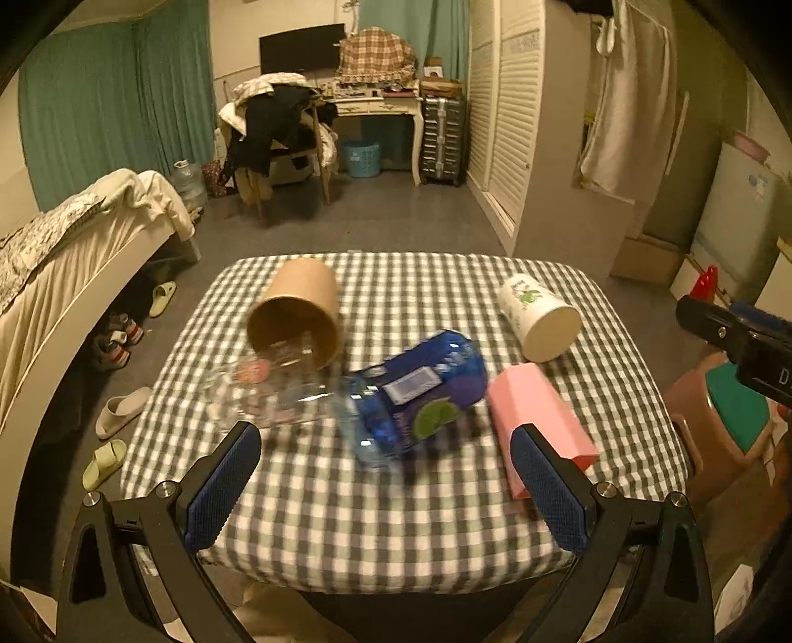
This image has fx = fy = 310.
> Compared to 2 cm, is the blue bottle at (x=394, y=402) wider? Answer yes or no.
Yes
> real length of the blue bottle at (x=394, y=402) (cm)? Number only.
11.7
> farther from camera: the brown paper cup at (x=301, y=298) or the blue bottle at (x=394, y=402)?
brown paper cup
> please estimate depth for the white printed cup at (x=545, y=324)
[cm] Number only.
25.8
